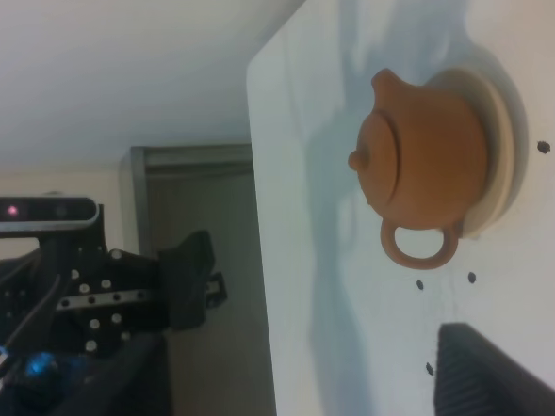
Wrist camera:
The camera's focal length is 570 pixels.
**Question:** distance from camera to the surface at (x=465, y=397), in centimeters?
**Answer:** About 10.2 centimetres

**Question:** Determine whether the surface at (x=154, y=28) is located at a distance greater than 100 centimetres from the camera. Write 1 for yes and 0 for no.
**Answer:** 0

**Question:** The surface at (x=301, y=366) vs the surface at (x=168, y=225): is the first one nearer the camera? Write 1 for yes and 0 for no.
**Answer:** 1

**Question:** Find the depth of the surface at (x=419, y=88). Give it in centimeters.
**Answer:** About 34.9 centimetres

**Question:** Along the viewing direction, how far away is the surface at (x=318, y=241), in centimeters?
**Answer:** About 60.2 centimetres

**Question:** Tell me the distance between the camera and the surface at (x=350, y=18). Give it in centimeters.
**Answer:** About 52.5 centimetres

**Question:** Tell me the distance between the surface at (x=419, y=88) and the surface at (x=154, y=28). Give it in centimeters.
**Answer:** About 39.9 centimetres

